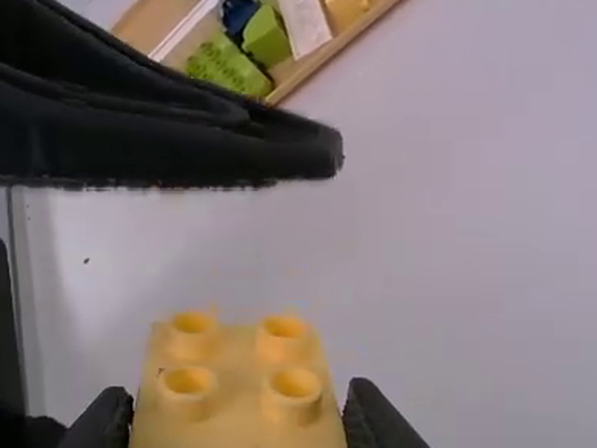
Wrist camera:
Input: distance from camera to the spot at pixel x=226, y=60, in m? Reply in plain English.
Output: Looking through the camera, the spot at pixel x=226, y=60 is about 0.474m away.
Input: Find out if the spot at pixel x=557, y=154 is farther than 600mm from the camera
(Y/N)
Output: N.
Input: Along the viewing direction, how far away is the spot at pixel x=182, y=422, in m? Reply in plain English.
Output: The camera sees the spot at pixel x=182, y=422 at a depth of 0.089m.
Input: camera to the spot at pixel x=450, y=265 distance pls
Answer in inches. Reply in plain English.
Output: In this image, the depth of the spot at pixel x=450, y=265 is roughly 13.4in.
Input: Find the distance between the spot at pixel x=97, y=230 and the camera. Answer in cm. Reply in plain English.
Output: The depth of the spot at pixel x=97, y=230 is 52.1cm.
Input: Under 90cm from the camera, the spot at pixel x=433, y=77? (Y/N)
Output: Y.
